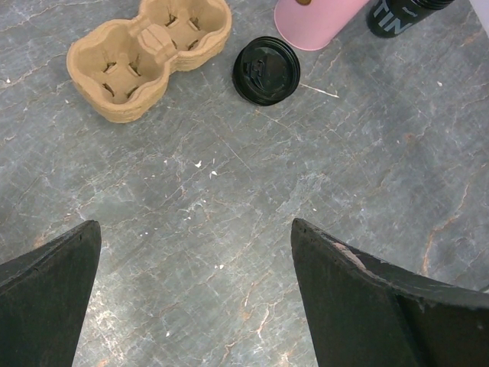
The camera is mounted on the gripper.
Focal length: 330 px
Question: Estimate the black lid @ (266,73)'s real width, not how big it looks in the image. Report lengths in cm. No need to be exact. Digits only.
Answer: 10

